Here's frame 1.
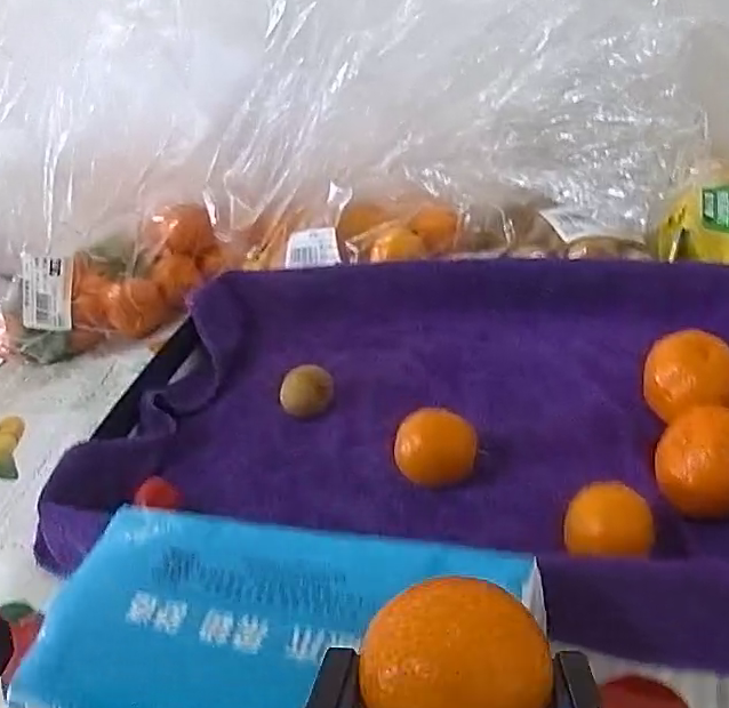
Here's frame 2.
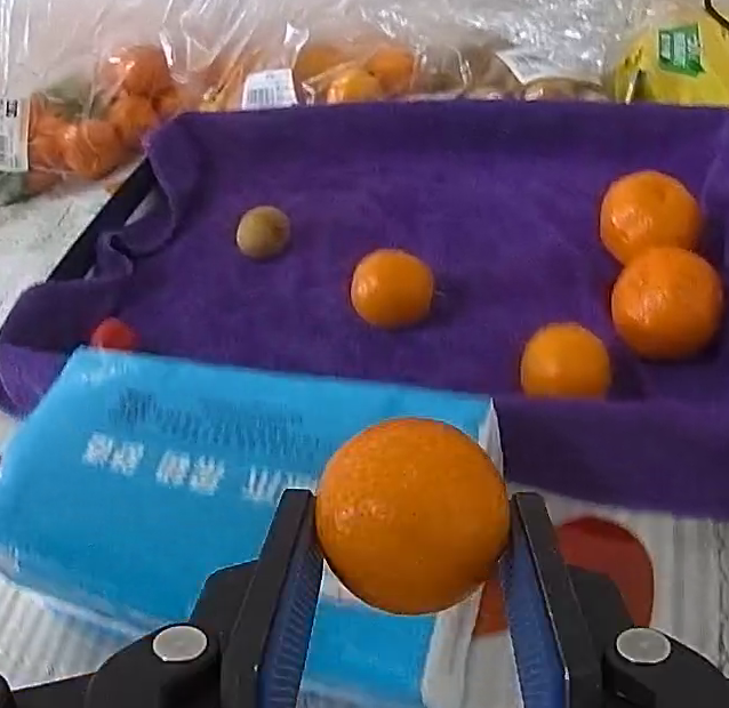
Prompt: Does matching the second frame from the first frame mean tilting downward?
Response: yes

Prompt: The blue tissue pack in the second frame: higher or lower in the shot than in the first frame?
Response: higher

